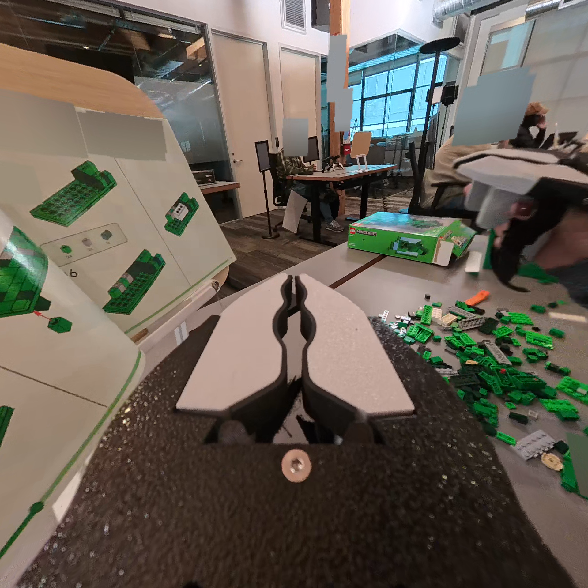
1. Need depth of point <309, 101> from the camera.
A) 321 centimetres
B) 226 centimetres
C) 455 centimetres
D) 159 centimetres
C)
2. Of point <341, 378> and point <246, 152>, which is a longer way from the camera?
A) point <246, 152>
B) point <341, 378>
A)
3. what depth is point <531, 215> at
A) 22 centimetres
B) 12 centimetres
A)
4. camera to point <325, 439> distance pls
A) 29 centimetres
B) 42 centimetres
A)
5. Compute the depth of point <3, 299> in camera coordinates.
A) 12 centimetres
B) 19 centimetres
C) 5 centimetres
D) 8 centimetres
A)
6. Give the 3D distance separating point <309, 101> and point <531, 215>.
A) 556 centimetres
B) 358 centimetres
A)
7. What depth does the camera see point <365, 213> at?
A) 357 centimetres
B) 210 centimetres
A)
